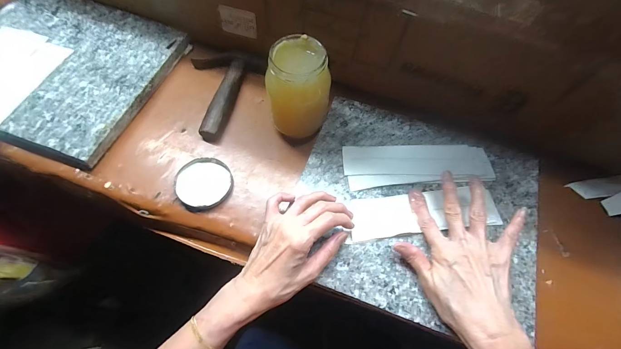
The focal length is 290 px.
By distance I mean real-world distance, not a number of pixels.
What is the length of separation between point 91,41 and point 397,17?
1.499 ft

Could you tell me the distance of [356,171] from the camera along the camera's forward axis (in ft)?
1.262

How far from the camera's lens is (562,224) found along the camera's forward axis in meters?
0.382

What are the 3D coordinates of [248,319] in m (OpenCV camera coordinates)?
(-0.061, 0.145, 0.289)

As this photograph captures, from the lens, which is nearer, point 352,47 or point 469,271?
point 469,271

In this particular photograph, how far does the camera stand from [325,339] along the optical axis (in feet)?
1.588

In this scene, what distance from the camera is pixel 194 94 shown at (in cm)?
45.5

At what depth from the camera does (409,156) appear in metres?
0.396

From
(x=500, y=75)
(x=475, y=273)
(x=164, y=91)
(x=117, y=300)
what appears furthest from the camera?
(x=117, y=300)

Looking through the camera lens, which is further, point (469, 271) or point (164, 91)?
point (164, 91)

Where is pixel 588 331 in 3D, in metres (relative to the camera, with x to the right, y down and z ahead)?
(0.308, 0.174, 0.321)

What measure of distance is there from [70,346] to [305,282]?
1.019 metres

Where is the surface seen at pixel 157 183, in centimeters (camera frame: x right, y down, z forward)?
(-20.1, 1.2, 38.0)

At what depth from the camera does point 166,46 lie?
1.502ft

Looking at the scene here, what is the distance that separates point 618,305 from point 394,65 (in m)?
0.397

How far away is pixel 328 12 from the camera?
0.391m

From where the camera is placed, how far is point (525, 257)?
345 millimetres

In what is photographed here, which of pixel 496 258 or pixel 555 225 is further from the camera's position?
pixel 555 225

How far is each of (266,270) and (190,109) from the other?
28.2 cm

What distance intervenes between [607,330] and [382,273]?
0.830ft

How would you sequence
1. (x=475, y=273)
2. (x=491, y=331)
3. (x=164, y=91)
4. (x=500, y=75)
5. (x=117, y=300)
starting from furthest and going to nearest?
(x=117, y=300) > (x=164, y=91) > (x=500, y=75) > (x=475, y=273) > (x=491, y=331)

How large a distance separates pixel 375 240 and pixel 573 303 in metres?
0.238

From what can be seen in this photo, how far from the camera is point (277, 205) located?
0.342 m
